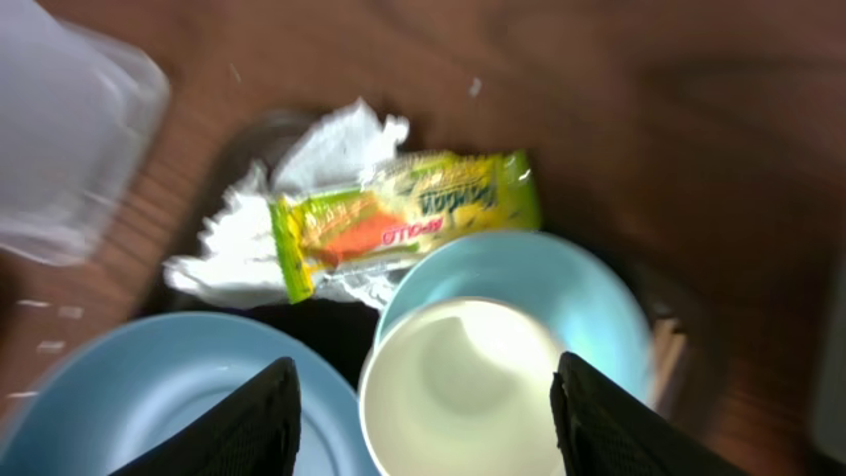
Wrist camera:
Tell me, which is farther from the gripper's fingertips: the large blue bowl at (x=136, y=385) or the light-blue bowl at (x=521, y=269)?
The large blue bowl.
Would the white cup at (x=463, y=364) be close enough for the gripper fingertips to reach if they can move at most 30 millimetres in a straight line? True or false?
False.
